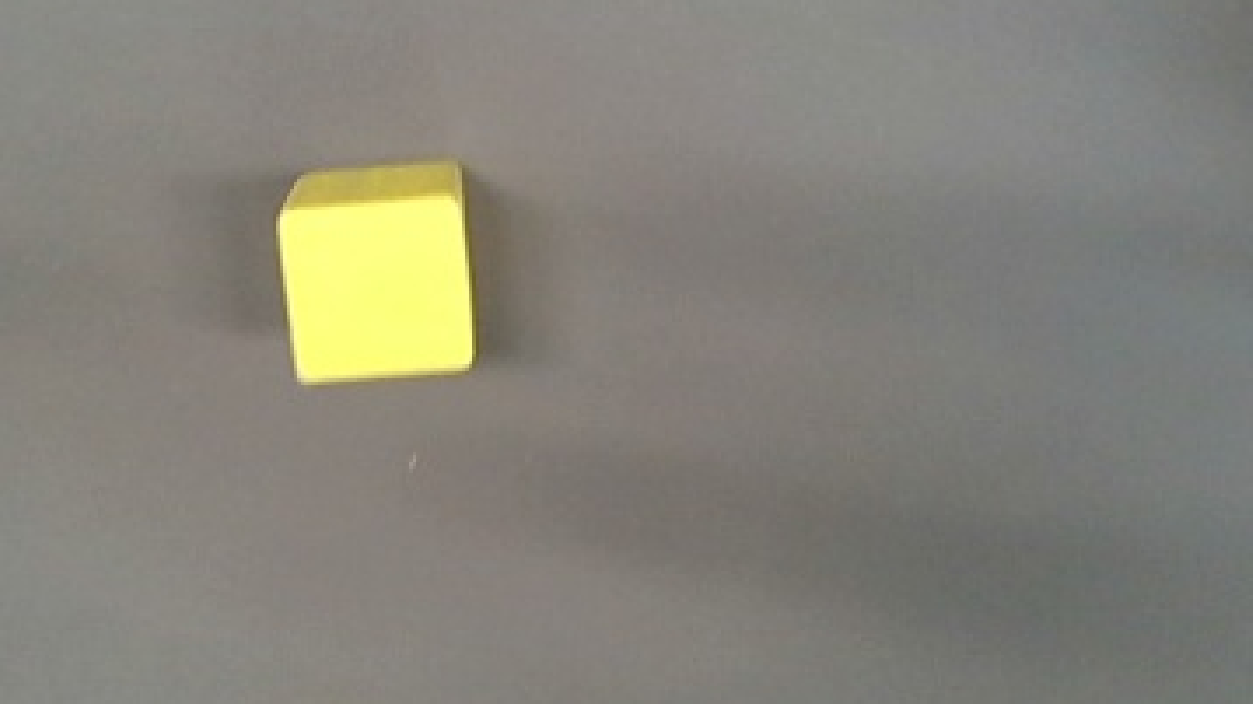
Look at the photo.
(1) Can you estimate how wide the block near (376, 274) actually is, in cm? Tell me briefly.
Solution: The true width of the block near (376, 274) is 5.3 cm.
